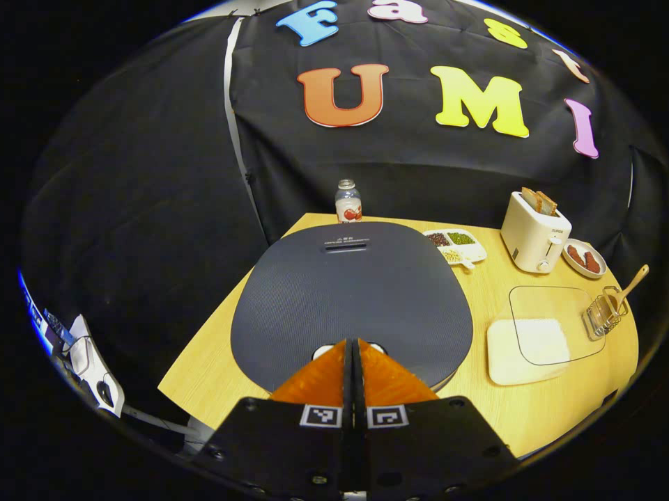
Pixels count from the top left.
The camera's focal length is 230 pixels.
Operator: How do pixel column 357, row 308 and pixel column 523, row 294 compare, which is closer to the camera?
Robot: The nearer one is pixel column 357, row 308.
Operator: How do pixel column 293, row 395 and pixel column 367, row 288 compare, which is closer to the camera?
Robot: The nearer one is pixel column 293, row 395.
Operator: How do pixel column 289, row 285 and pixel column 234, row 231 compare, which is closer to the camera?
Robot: The nearer one is pixel column 289, row 285.
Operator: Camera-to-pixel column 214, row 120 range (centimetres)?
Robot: Approximately 63.5 cm.
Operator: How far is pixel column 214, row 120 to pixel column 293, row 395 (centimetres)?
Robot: My estimate is 97.3 cm.
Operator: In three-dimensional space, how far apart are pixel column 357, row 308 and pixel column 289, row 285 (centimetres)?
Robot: roughly 7.2 cm
